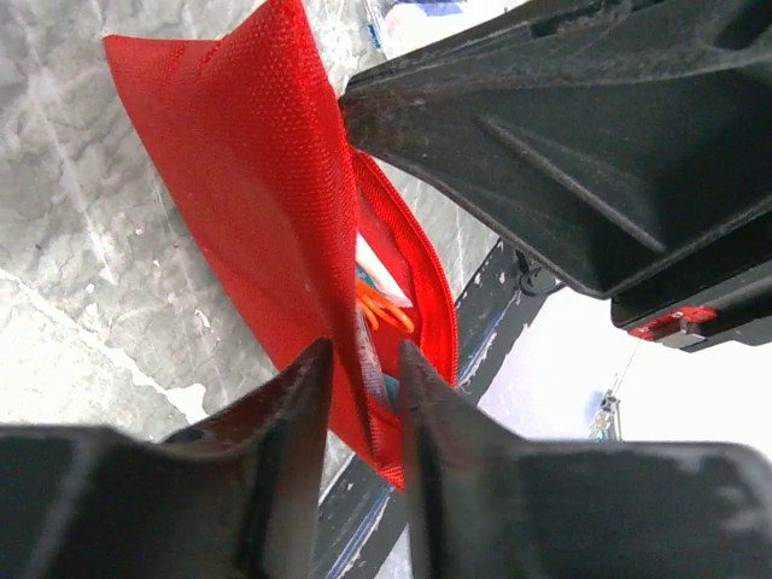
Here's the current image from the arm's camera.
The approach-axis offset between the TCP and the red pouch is 0.02 m.
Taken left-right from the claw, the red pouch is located 0.04 m left.
